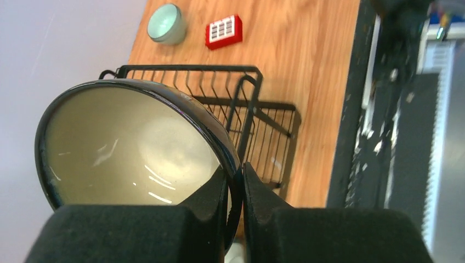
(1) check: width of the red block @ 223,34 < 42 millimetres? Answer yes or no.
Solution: No.
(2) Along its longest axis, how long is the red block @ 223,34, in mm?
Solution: 101
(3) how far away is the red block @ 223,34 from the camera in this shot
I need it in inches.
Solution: 24.2
